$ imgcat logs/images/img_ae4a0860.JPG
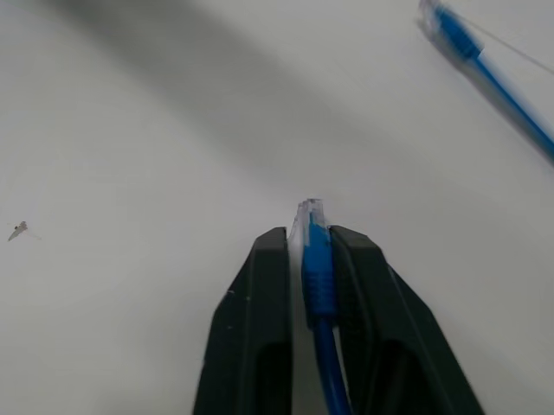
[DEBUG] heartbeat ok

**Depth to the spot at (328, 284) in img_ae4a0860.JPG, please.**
3.3 inches.

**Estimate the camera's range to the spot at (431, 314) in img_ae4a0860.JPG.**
2.5 inches.

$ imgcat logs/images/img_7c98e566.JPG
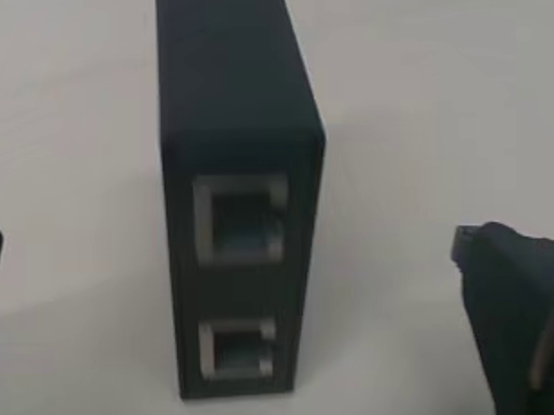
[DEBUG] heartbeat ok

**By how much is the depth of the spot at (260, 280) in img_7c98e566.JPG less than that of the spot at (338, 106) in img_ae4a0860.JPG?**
1.8 inches.

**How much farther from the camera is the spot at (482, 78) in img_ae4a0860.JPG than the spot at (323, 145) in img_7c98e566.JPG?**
2.7 inches.

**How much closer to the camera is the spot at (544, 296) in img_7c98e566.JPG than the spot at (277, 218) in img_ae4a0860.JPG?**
1.3 inches.

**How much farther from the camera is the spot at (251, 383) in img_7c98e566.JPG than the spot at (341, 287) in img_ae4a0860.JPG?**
1.3 inches.

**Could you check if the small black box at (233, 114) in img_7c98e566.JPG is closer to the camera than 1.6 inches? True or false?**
False.

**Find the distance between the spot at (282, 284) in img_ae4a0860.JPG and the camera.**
2.7 inches.

